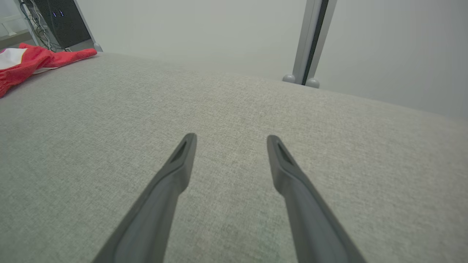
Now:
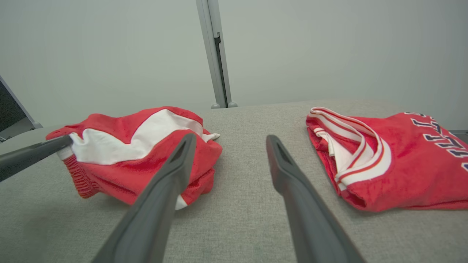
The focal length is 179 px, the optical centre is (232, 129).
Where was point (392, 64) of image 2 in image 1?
out of view
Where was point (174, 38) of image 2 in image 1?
out of view
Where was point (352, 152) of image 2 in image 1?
out of view
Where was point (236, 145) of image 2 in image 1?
[362, 184]
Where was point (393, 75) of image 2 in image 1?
out of view
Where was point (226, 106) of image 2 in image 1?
[304, 81]
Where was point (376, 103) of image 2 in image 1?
out of view
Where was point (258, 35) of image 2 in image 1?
out of view
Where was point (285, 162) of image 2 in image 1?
on the gripper
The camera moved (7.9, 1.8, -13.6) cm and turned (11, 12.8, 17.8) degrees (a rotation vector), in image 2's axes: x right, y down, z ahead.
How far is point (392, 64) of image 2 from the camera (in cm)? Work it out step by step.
In image 1: out of view, so can't triangulate
Estimated depth ≈ 58.8 cm
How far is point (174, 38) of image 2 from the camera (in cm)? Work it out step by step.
In image 1: out of view, so can't triangulate
Estimated depth ≈ 61.2 cm
